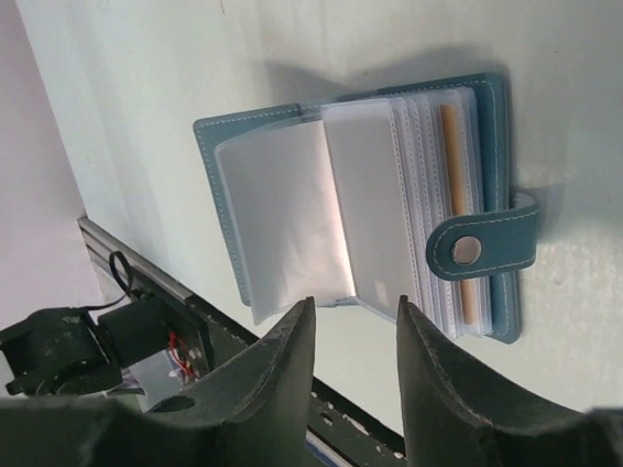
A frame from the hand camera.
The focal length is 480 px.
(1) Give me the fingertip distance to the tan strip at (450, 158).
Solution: Approximately 0.064 m
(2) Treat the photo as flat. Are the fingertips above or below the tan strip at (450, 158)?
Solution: Below
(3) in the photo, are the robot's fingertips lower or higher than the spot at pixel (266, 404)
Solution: Higher
